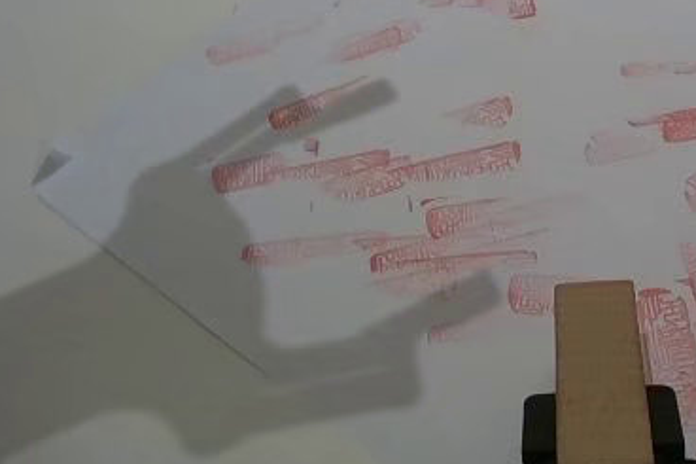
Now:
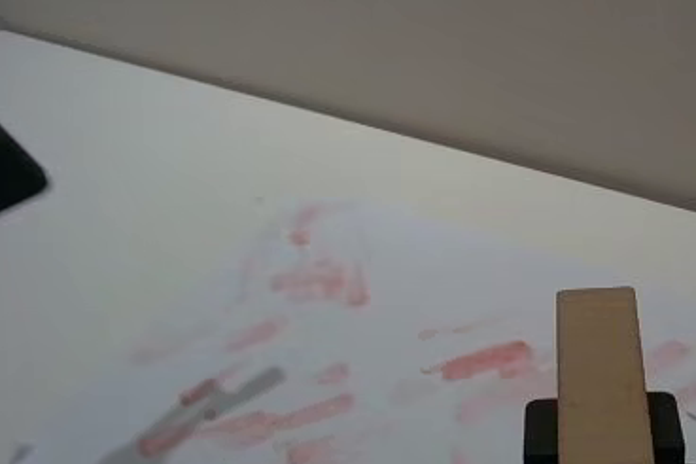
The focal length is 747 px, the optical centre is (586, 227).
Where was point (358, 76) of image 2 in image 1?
out of view
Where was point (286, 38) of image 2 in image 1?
out of view
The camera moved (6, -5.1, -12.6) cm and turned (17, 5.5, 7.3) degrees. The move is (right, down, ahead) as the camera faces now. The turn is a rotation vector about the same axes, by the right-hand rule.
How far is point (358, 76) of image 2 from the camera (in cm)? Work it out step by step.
In image 1: out of view, so can't triangulate
Estimated depth: about 52.9 cm
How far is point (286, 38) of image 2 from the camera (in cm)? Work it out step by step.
In image 1: out of view, so can't triangulate
Estimated depth: about 53.9 cm
